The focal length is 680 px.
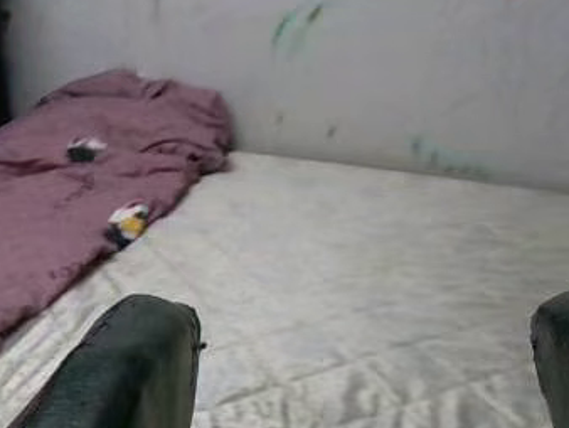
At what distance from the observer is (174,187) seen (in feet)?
4.046

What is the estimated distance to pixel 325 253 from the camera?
3.453 feet

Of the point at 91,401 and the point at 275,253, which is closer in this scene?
the point at 91,401

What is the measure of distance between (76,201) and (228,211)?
9.85 inches

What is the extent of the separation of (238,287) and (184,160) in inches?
16.99

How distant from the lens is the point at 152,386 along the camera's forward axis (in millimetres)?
75

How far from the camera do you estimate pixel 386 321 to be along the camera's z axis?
0.879m

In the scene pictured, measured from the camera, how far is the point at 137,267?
1.003m

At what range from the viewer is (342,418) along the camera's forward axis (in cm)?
70.0

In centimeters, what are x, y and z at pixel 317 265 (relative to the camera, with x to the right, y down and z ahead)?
(5.0, 7.8, 101.6)

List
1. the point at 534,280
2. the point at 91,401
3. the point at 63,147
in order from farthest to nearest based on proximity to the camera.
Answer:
the point at 63,147 → the point at 534,280 → the point at 91,401

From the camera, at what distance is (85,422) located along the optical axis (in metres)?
0.064

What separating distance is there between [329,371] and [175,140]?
27.67 inches

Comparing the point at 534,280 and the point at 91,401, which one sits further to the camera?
the point at 534,280

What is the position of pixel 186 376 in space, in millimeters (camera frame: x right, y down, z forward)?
(-14, 23, 96)

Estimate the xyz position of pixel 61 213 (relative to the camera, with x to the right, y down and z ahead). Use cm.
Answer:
(-35.6, 0.1, 111.9)

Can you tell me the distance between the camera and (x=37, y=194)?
1.182m

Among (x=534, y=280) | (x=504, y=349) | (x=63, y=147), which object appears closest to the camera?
(x=504, y=349)

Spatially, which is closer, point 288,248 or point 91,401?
point 91,401

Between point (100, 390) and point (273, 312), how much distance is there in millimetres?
832

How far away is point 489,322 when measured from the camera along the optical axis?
0.878m

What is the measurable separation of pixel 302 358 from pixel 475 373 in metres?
0.204

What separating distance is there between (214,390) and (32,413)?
27.63 inches
